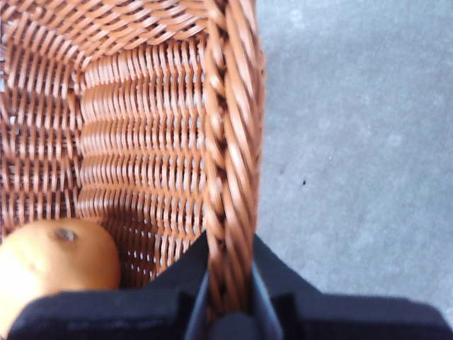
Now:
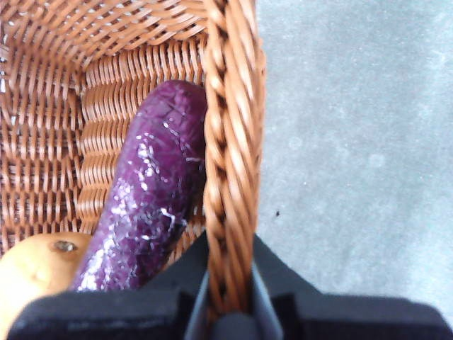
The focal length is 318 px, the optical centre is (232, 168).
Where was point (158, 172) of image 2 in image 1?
moved
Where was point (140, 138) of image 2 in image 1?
moved
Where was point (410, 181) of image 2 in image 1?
[422, 159]
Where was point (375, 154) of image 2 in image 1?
[393, 135]
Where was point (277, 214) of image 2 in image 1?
[304, 183]
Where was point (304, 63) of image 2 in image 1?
[337, 56]
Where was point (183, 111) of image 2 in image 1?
moved
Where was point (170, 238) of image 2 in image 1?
moved
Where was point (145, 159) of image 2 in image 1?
moved
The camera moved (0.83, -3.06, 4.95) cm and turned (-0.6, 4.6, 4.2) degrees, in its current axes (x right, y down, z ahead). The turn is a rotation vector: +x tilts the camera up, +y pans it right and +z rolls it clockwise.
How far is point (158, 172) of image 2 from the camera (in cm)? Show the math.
Match in image 1: it moved, so can't triangulate
Estimated depth ≈ 13.8 cm
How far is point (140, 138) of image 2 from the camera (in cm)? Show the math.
Match in image 1: it moved, so can't triangulate
Estimated depth ≈ 14.2 cm
